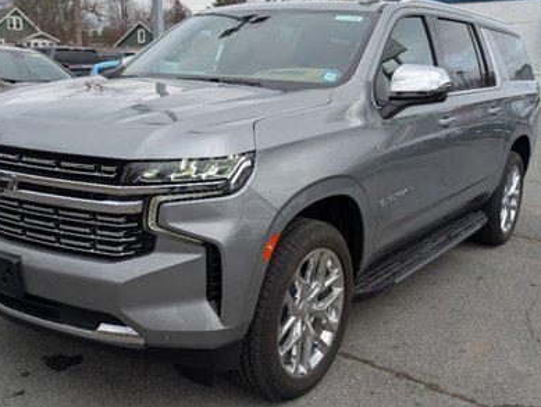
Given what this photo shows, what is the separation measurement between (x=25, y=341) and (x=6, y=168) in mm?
1251

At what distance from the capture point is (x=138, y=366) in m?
3.43

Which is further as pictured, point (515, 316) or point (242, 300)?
point (515, 316)

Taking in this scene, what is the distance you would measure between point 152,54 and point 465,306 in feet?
8.74

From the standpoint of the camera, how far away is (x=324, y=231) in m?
3.10

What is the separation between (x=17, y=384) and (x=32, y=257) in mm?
846

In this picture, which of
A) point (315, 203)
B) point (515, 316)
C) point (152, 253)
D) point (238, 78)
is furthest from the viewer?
point (515, 316)

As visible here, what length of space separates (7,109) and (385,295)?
282 centimetres

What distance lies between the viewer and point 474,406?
3.25 m

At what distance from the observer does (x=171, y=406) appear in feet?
10.1

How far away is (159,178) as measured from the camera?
99.0 inches

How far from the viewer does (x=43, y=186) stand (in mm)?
2670

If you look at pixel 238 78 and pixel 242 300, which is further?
pixel 238 78

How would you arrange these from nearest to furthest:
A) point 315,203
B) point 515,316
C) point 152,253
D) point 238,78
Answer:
point 152,253
point 315,203
point 238,78
point 515,316

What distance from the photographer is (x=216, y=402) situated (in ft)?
10.3

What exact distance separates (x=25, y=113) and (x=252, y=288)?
125 cm

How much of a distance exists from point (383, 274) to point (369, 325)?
42cm

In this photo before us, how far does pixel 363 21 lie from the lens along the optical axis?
3926mm

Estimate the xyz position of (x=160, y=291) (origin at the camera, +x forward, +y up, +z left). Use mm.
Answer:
(2555, -337, 422)

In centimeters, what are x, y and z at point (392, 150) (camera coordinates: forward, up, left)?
(368, 28, -65)

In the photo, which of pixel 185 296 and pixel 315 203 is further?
pixel 315 203

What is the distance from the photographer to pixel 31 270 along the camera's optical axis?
270cm

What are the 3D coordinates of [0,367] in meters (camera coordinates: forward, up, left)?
(3.34, -0.84, 1.38)
